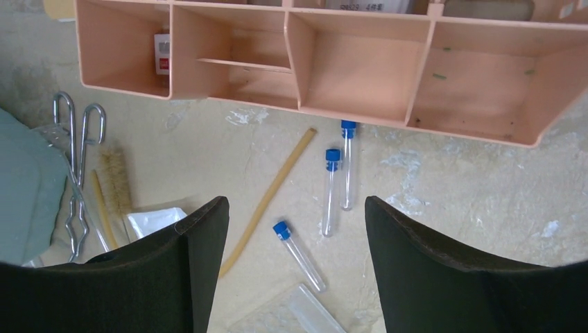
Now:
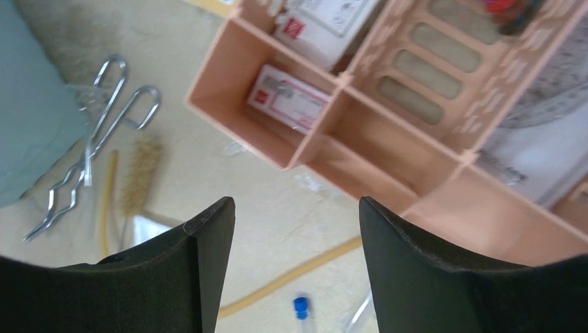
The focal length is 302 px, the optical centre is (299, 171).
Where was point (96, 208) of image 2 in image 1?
[102, 224]
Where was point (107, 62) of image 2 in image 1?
[55, 102]
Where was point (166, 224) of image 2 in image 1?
[153, 210]
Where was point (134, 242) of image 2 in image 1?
[136, 237]
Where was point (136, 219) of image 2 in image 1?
[130, 217]
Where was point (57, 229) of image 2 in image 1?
[84, 254]
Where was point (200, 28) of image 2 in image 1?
hidden
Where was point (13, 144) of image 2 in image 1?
[3, 188]
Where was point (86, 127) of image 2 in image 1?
[64, 161]
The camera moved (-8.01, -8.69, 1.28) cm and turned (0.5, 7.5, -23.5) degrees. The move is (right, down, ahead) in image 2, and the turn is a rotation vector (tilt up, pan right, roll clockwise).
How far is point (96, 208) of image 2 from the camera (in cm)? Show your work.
Match in image 1: (102, 224)
Lens distortion: small
With the camera's turn undone = (102, 224) rotated by (-0.5, -7.5, 23.5) degrees = (35, 132)
Shift in y = 132 - 208 = -76 px
Pixels from centre = 132 - 171 = -39 px
Depth = (focal length * move down - pixels from centre * move ahead) / shift = (302 * (-8.69) - (-39) * 1.28) / (-76) = (-2624.38 - (-49.92)) / (-76) = -2574.46 / (-76) = 33.9 cm
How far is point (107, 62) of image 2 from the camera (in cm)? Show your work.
Match in image 1: (55, 102)
Lens distortion: small
With the camera's turn undone = (55, 102) rotated by (-0.5, -7.5, 23.5) degrees = (39, -14)
Shift in y = -14 - 62 = -76 px
Pixels from centre = -14 - 171 = -185 px
Depth = (focal length * move down - pixels from centre * move ahead) / shift = (302 * (-8.69) - (-185) * 1.28) / (-76) = (-2624.38 - (-236.8)) / (-76) = -2387.58 / (-76) = 31.4 cm
